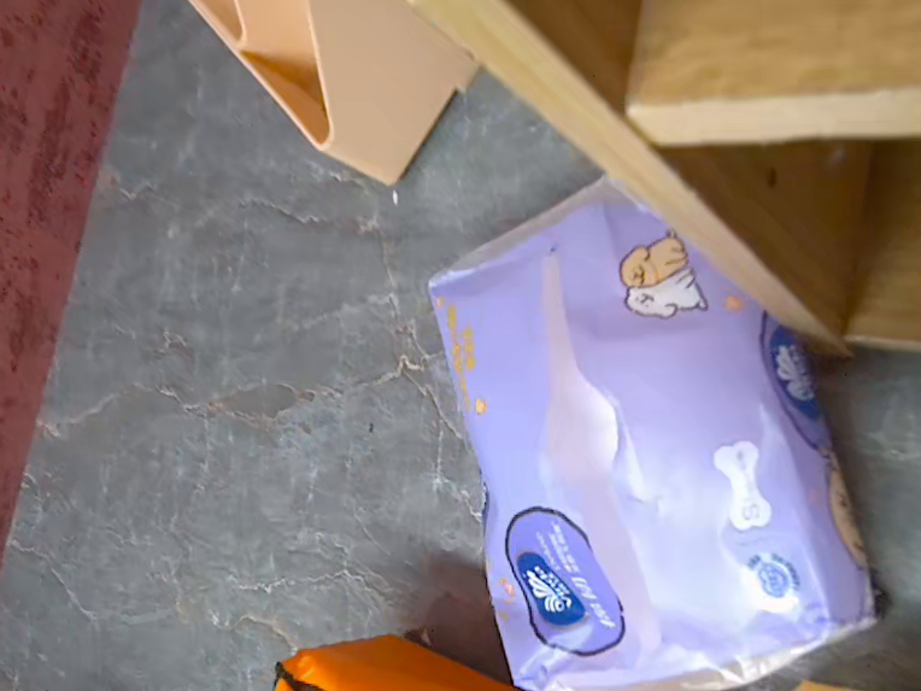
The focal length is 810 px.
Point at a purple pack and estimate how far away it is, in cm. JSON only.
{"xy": [676, 552], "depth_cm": 22.3}
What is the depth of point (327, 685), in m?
0.269
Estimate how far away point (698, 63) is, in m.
0.105
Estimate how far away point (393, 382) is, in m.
0.359
